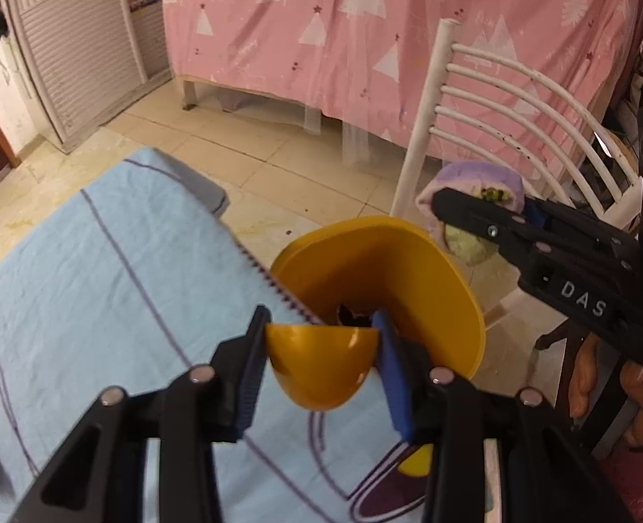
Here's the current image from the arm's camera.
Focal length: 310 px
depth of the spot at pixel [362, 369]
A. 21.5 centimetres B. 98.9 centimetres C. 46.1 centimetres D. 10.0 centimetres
D. 10.0 centimetres

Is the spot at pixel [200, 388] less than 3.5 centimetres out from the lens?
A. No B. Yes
A. No

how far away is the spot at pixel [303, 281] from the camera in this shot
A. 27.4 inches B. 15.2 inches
B. 15.2 inches

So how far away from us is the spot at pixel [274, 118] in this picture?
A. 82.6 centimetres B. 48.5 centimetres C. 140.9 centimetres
C. 140.9 centimetres

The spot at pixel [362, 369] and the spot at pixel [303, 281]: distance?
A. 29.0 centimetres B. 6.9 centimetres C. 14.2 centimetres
A. 29.0 centimetres

